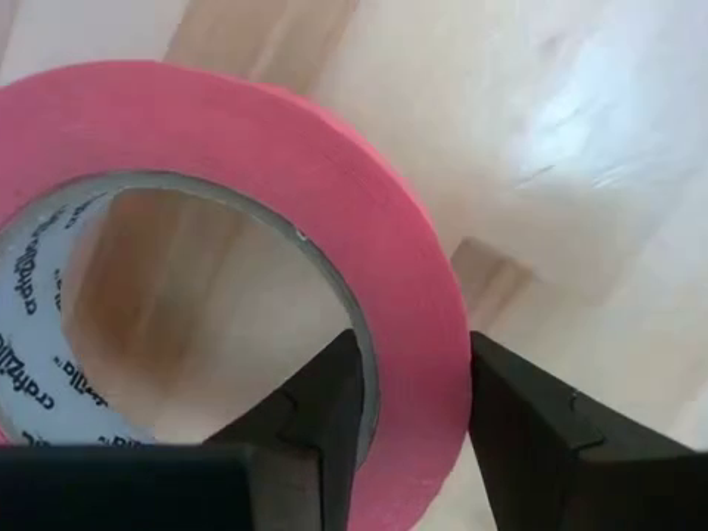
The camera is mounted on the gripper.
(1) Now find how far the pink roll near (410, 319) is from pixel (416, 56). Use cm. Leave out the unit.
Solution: 5.7
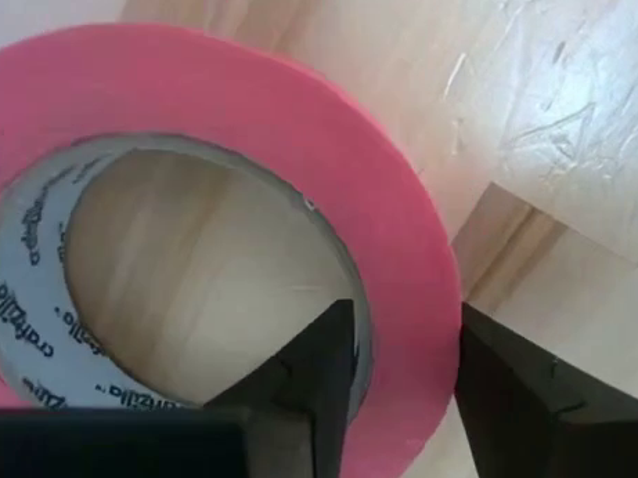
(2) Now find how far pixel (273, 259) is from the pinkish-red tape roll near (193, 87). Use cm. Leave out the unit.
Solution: 4.3
